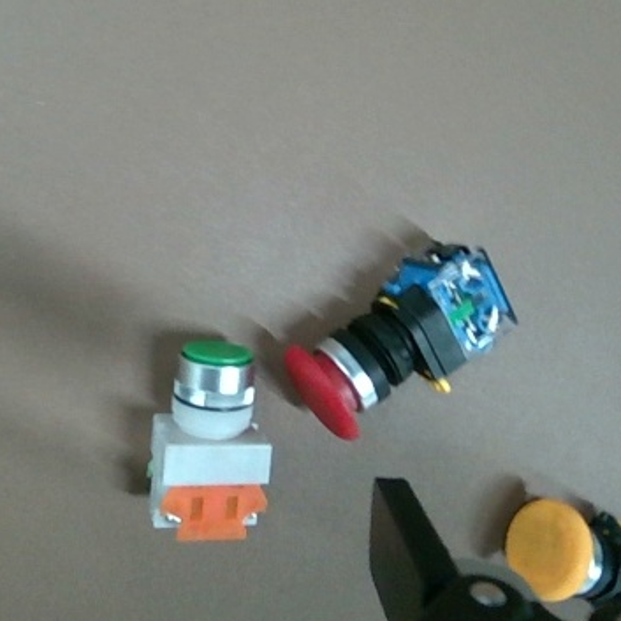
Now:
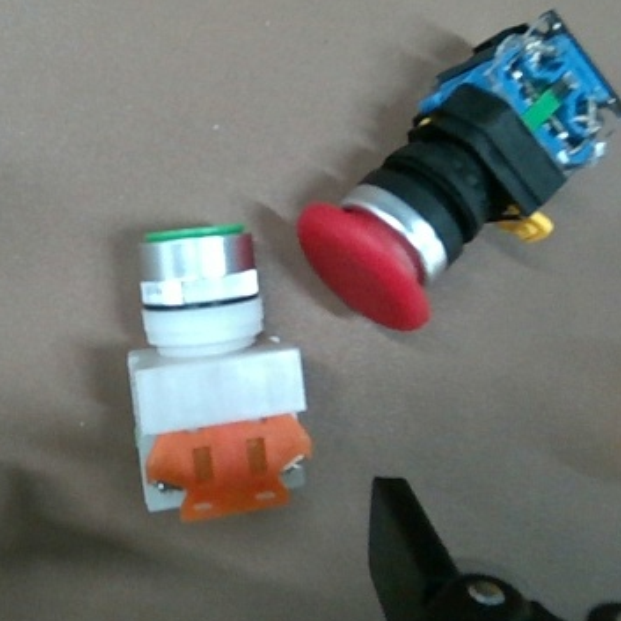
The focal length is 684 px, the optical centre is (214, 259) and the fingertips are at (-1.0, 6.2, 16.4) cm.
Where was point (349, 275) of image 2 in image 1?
[311, 399]
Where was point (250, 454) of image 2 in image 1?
[227, 506]
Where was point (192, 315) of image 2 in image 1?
[208, 414]
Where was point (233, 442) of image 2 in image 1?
[218, 497]
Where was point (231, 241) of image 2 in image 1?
[242, 371]
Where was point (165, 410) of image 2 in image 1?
[180, 471]
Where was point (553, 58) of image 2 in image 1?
[477, 280]
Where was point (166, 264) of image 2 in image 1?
[196, 379]
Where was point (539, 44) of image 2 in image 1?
[470, 270]
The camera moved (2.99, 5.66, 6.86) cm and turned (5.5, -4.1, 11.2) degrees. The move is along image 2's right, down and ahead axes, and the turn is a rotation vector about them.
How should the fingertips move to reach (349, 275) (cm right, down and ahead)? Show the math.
In image 1: (311, 399)
Lens distortion: small
Corrected for the turn = (311, 399) rotated by (-5.5, 4.1, -11.2) degrees = (397, 444)
Disparity in y = 444 - 275 = 169 px
Pixels from centre = 444 - 259 = 185 px
Depth = (focal length · move down - pixels from centre · move ahead) / disparity = (684 · 5.66 - 185 · 6.86) / 169 = (3871.44 - 1269.1) / 169 = 2602.34 / 169 = 15.4 cm
Right of the camera = (x - centre x) · depth / focal length = (349 - 214) · 15.4 / 684 = 3.0 cm
Down from the camera = (y - centre y) · depth / focal length = (275 - 259) · 15.4 / 684 = 0.4 cm
From the fingertips = (right, down, depth) - fingertips = (3.0, 0.4, 15.4) - (-1.0, 6.2, 16.4) = (4.0, -5.8, -1.0) cm
Would the fingertips close on that exact spot? no
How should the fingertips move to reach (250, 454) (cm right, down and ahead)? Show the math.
In image 1: (227, 506)
Lens distortion: small
Corrected for the turn = (227, 506) rotated by (-5.5, 4.1, -11.2) degrees = (334, 572)
Disparity in y = 572 - 454 = 118 px
Pixels from centre = 572 - 259 = 313 px
Depth = (focal length · move down - pixels from centre · move ahead) / disparity = (684 · 5.66 - 313 · 6.86) / 118 = (3871.44 - 2147.18) / 118 = 1724.26 / 118 = 14.6 cm
Right of the camera = (x - centre x) · depth / focal length = (250 - 214) · 14.6 / 684 = 0.8 cm
Down from the camera = (y - centre y) · depth / focal length = (454 - 259) · 14.6 / 684 = 4.2 cm
From the fingertips = (right, down, depth) - fingertips = (0.8, 4.2, 14.6) - (-1.0, 6.2, 16.4) = (1.8, -2.0, -1.8) cm
Would the fingertips close on that exact spot? no
